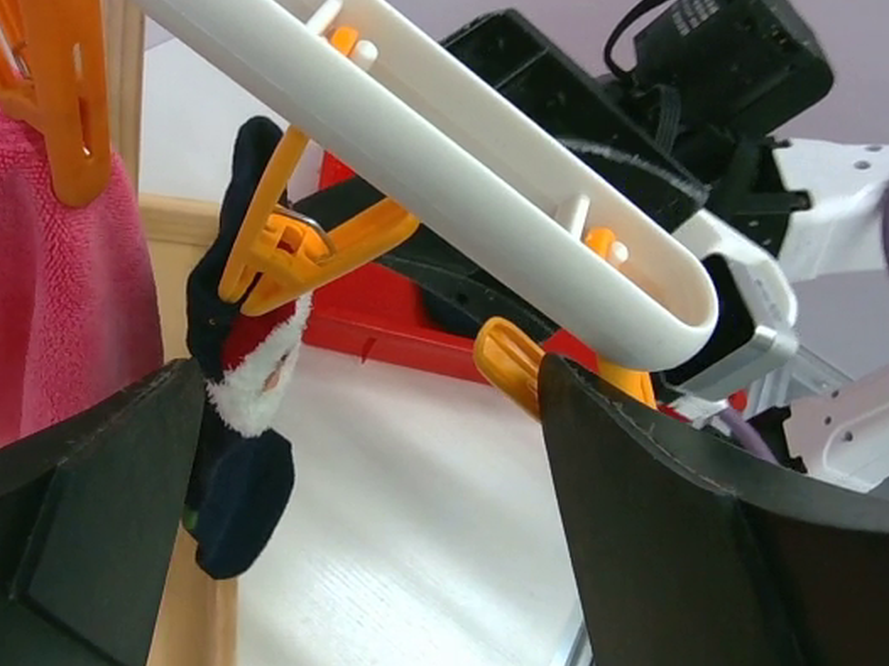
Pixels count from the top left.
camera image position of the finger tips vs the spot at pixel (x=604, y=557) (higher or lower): higher
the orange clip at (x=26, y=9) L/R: left
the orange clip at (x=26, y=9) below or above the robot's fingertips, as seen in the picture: above
